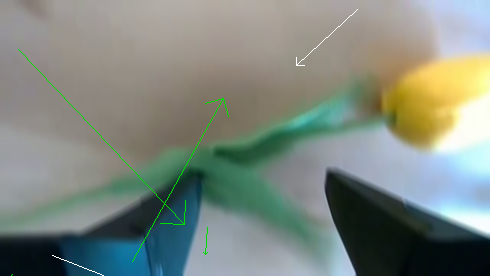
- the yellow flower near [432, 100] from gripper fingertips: 8 centimetres
